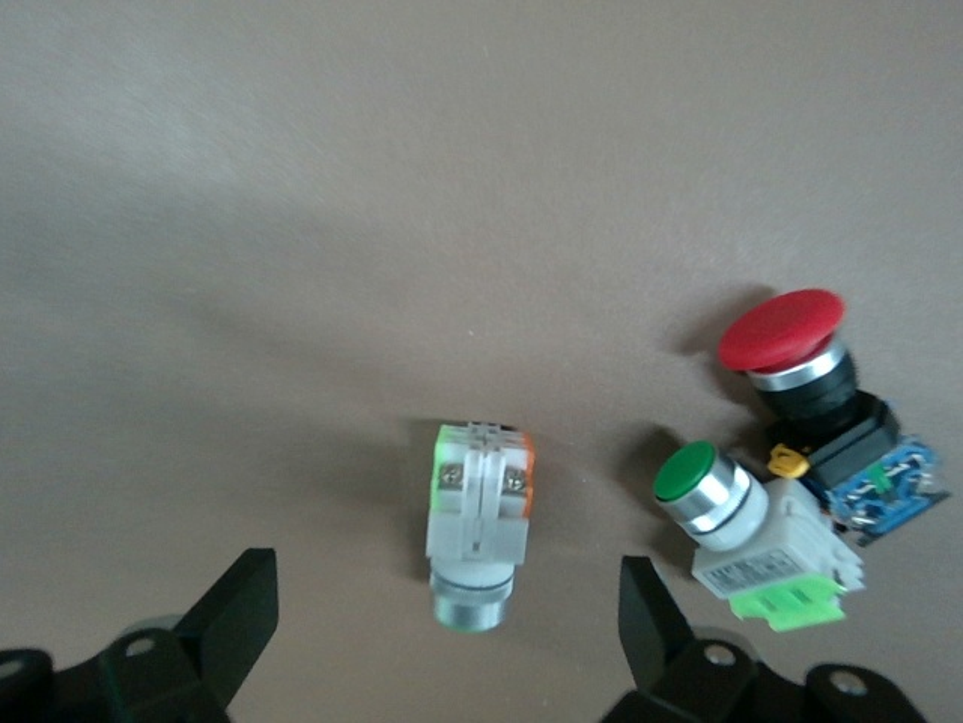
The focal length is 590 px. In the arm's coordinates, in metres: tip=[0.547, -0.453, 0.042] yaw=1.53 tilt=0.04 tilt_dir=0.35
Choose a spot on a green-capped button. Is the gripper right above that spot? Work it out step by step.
Green-capped button: pixel (689, 463)
Spot straight below the gripper: (452, 565)
Gap right in the picture ~ 0.075 m
Gap up in the picture ~ 0.028 m
Picture right, in the arm's axes = (cos(yaw), sin(yaw)) = (cos(1.53), sin(1.53)) = (0.041, 0.999)
Picture up, in the arm's axes = (-sin(yaw), cos(yaw)) = (-0.999, 0.041)
Move = gap right * picture right + gap up * picture up = 0.075 * (0.041, 0.999) + 0.028 * (-0.999, 0.041) = (-0.025, 0.076) m
Target = tip + move = (0.547, -0.453) + (-0.025, 0.076) = (0.522, -0.377) m
Distance to move = sqrt((-0.025)**2 + 0.076**2) = 0.080 m
Lined up (within 0.02 m)? 0.080 >= 0.02, so no
